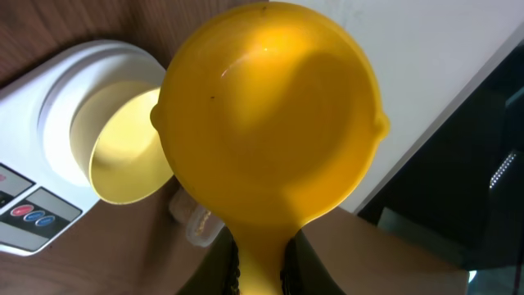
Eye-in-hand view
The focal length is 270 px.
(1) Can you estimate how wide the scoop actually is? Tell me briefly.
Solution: Around 0.070 m, I'd say.
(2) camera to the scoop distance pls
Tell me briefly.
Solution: Maybe 0.096 m.
